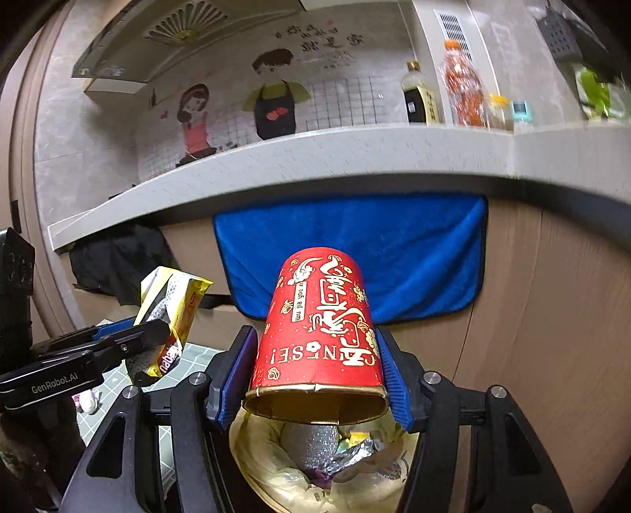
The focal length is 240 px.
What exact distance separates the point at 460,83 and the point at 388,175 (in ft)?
1.24

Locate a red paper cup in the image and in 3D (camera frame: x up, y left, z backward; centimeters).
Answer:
(319,335), at (-2.6, -0.2, -8.9)

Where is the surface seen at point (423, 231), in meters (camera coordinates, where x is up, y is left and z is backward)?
(0.042, -0.127, -0.260)

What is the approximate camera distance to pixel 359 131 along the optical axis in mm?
223

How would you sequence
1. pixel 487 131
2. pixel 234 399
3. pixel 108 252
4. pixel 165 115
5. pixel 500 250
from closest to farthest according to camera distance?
1. pixel 234 399
2. pixel 487 131
3. pixel 500 250
4. pixel 108 252
5. pixel 165 115

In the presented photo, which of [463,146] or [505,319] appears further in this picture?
[505,319]

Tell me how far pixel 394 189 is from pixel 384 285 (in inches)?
4.70

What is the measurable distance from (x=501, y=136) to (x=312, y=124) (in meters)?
0.71

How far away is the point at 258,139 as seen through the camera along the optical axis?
2.667ft

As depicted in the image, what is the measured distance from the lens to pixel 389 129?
21.4 cm

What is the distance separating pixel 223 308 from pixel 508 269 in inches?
17.61

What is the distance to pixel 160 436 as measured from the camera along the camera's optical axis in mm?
238

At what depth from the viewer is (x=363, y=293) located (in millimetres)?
122

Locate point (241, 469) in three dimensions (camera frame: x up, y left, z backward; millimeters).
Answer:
(-241, 86, -205)

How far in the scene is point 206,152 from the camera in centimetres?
87.7

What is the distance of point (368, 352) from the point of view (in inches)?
3.46

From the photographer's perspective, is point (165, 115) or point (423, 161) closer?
point (423, 161)

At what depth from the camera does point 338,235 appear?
0.938 feet
